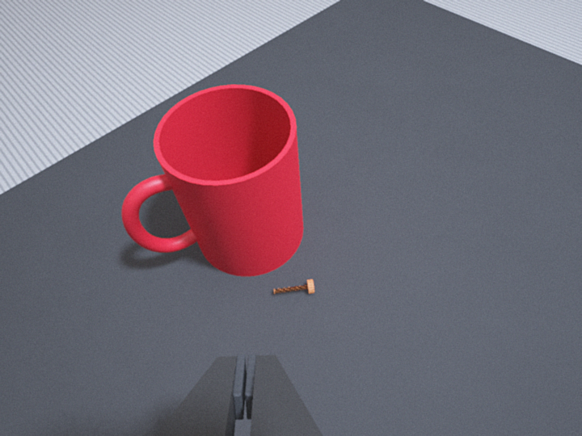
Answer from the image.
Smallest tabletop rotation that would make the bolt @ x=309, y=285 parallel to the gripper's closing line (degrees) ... 4°
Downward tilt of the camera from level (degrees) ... 55°
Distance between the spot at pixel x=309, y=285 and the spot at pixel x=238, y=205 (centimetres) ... 8.7 cm
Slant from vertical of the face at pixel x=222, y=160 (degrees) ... 0°
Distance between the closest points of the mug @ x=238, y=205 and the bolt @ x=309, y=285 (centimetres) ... 1.6 cm
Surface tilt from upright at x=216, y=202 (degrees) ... 0°
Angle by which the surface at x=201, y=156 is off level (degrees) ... 90°
